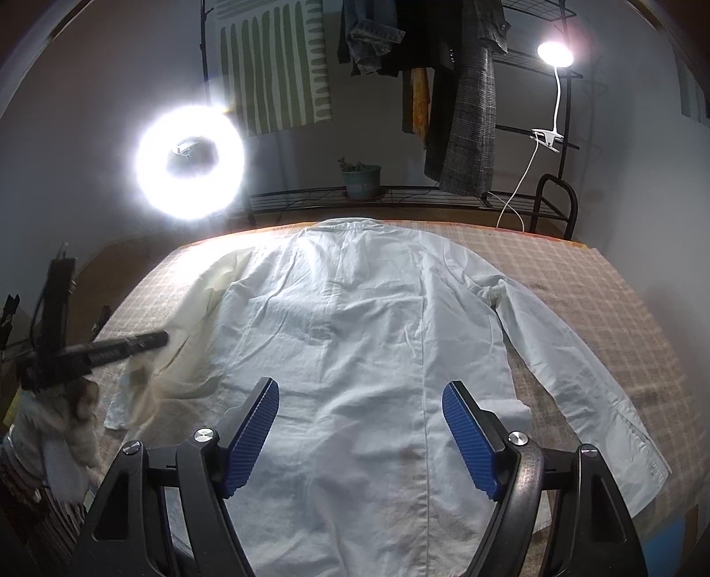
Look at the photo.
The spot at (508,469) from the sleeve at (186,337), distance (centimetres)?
Roughly 42.1 cm in a straight line.
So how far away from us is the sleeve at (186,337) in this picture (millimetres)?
Around 354 mm.
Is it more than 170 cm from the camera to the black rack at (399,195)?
No
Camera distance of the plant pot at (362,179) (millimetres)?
Close to 893 mm.
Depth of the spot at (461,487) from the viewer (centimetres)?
18.1 cm.
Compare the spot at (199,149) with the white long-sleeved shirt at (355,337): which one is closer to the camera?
Going with the white long-sleeved shirt at (355,337).
